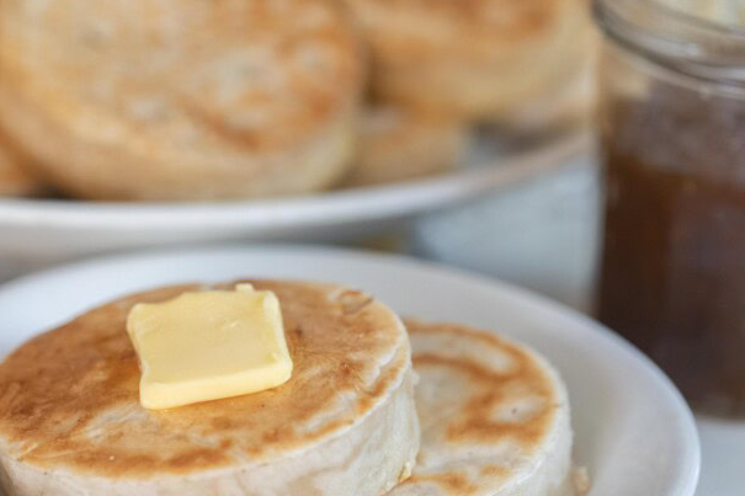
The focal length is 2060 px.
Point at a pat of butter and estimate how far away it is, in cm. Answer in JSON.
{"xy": [208, 346], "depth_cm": 41.4}
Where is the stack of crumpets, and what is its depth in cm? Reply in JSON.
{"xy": [288, 441], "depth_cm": 39.2}
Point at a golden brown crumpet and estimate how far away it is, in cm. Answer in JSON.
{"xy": [205, 446], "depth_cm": 39.4}
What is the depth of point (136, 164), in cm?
53.8
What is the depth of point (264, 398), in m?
0.406
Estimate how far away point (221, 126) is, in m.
0.551
